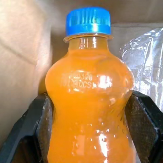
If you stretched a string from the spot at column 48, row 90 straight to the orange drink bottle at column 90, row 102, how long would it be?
about 26mm
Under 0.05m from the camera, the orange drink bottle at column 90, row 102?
no
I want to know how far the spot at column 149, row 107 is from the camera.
about 73mm
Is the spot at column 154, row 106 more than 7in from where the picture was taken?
no
